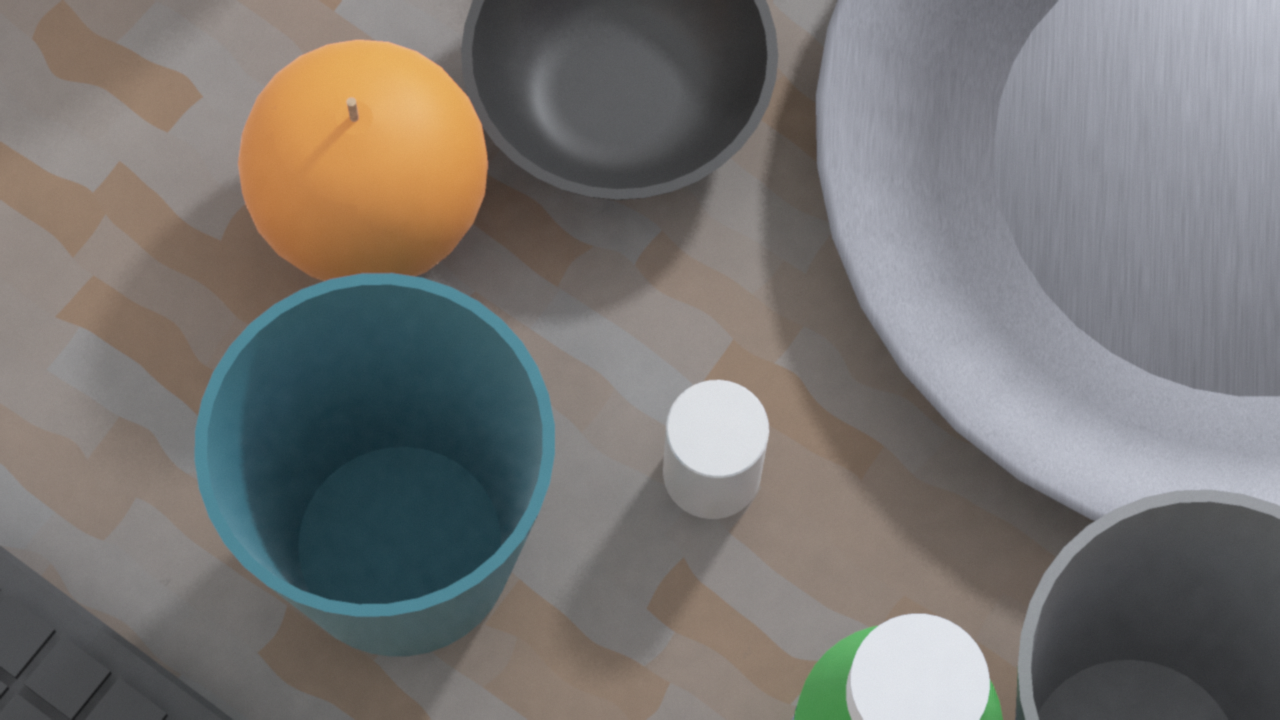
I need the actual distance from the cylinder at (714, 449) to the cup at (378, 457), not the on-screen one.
3.8 inches.

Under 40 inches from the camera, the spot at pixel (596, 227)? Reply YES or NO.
YES.

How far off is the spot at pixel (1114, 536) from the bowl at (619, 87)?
8.7 inches.

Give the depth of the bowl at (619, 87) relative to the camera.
32.5 inches.

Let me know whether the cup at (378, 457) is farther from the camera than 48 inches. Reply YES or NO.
NO.

